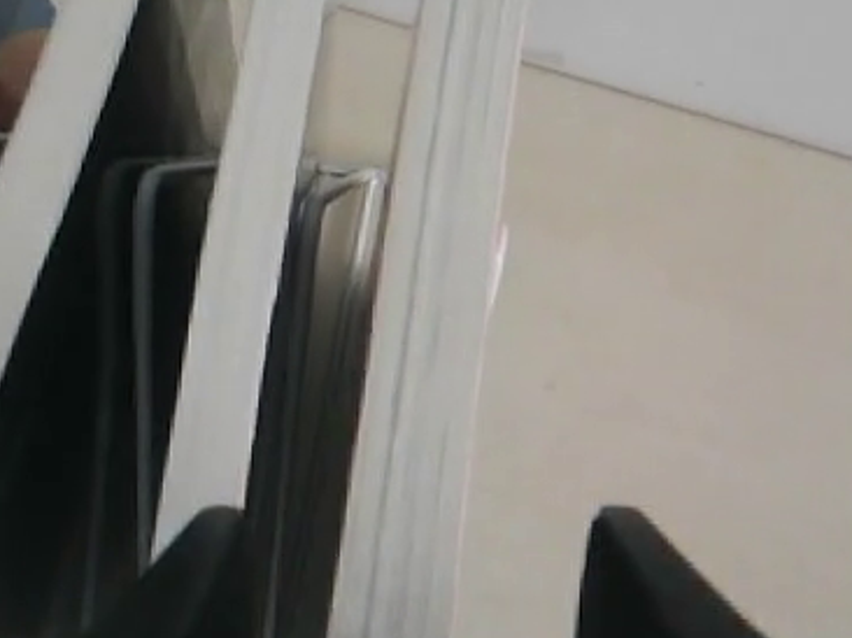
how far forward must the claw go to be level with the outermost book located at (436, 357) Approx. 1.7 inches.
